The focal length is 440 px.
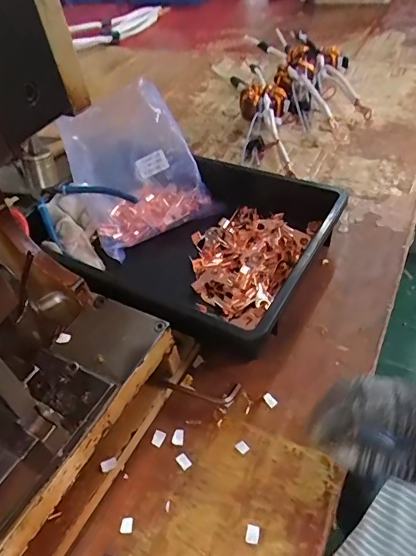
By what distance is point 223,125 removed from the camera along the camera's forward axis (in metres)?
0.808

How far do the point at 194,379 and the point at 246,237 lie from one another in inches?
7.95

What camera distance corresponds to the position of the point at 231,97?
35.39 inches

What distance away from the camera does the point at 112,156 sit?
0.631 metres

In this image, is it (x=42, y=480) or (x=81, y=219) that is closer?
(x=42, y=480)

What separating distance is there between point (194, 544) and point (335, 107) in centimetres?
72.3

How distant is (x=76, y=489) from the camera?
0.372m

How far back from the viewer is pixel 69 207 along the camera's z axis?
1.965 ft

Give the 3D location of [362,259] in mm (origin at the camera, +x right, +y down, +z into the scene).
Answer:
(185, -22, 532)

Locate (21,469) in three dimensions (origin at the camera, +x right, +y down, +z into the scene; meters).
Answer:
(-0.124, 0.127, 0.293)

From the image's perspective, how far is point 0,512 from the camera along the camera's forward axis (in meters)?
0.285

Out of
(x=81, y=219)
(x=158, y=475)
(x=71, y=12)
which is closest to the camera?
(x=158, y=475)

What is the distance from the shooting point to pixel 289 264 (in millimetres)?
507

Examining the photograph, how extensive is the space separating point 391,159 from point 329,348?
0.336m

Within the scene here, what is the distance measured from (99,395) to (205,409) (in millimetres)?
121

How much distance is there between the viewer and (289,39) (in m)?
0.972

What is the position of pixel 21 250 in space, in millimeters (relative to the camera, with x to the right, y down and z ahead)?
(-177, -26, 418)

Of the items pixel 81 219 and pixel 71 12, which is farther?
pixel 71 12

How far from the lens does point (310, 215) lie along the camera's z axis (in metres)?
0.580

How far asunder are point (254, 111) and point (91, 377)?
0.573 metres

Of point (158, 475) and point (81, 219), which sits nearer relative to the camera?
point (158, 475)

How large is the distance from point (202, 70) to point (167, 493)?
34.85 inches

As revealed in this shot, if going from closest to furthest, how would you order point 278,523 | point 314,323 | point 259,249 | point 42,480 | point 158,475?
point 42,480 < point 278,523 < point 158,475 < point 314,323 < point 259,249
